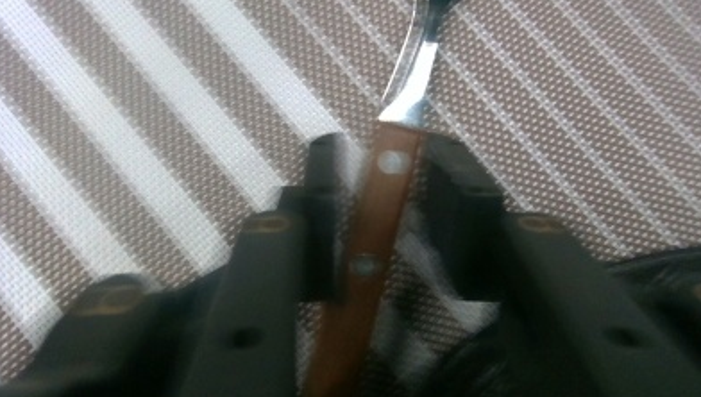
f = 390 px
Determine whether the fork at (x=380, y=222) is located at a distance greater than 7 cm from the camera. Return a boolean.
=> True
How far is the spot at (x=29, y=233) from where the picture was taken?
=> 10.6 cm
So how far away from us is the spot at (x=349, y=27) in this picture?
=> 11.4 cm
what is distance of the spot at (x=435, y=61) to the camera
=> 11.4 cm
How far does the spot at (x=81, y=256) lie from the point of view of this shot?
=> 10.5 cm
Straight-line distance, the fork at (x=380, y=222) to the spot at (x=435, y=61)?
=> 5.4 cm
